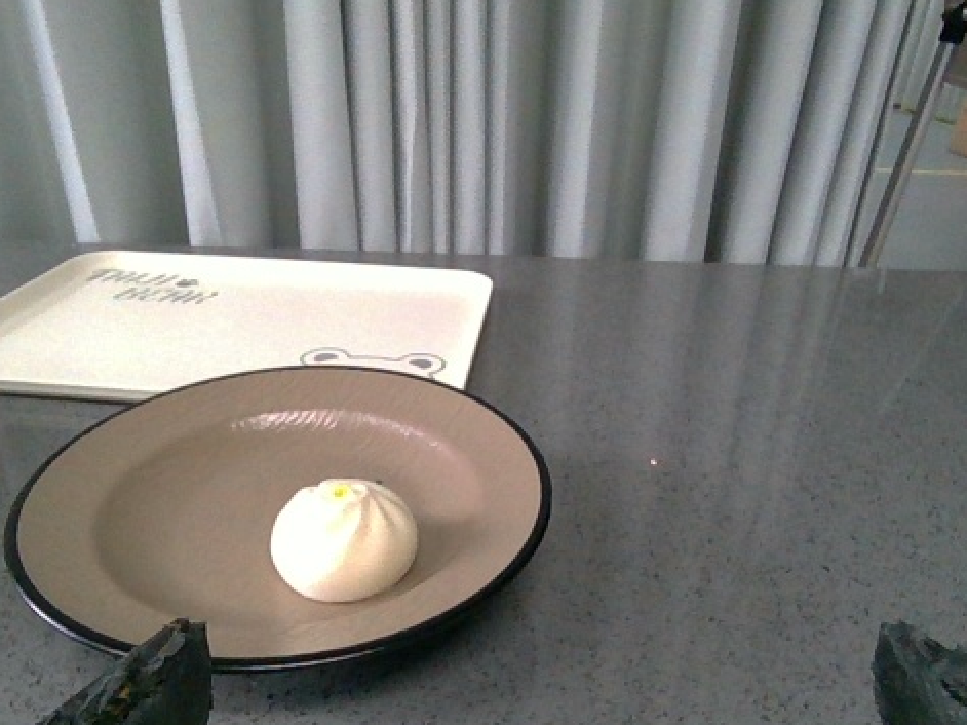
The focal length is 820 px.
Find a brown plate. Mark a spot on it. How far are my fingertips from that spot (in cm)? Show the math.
Where the fingertips would meet: pixel (523, 645), depth ~ 10.0 cm
Brown plate: pixel (140, 528), depth ~ 35.9 cm
Forward = object depth - fingertip depth = 35.9 - 10.0 = 25.9 cm
Right of the fingertips ~ -14.8 cm
Down from the fingertips ~ 0.7 cm
Straight-line distance = sqrt(forward**2 + right**2 + down**2) = sqrt(25.9**2 + (-14.8)**2 + 0.7**2) = 29.8 cm
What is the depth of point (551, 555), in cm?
38.8
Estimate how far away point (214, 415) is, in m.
0.419
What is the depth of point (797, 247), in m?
0.793
